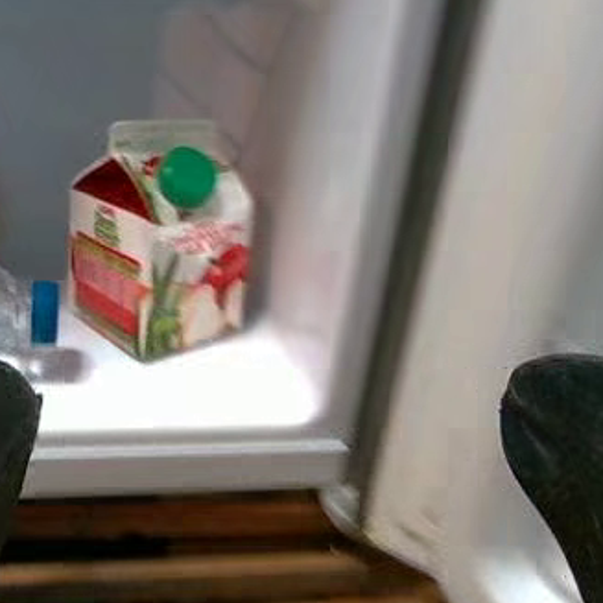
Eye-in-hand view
Between the round green screw cap at <185, 168> and the juice carton at <161, 214>, the tinier object in reality is the round green screw cap.
Horizontal centring requires the round green screw cap at <185, 168> to move toward the right.
To get to the spot where the juice carton at <161, 214> is, the round green screw cap at <185, 168> should go, by the camera's axes, 11 mm left, 23 mm down and 7 mm back.
